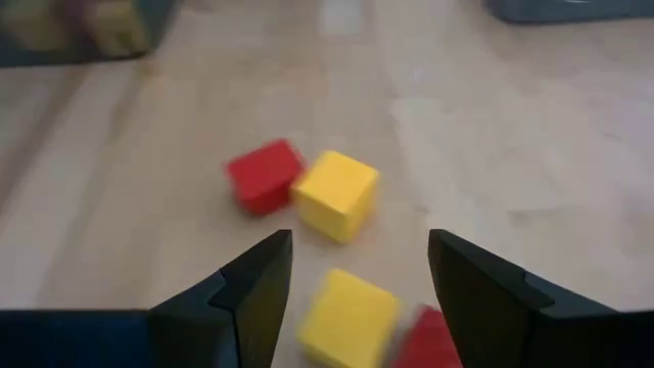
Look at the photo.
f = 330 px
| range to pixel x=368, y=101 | 0.236 m |
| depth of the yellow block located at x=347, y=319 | 0.119 m |
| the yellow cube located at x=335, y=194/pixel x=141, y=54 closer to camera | the yellow cube located at x=335, y=194 |
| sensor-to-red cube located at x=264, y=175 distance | 0.172 m |
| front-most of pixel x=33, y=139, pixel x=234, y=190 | pixel x=234, y=190 |
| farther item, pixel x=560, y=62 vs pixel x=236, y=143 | pixel x=560, y=62 |
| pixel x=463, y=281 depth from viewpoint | 0.082 m |
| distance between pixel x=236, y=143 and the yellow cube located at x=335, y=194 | 0.095 m |
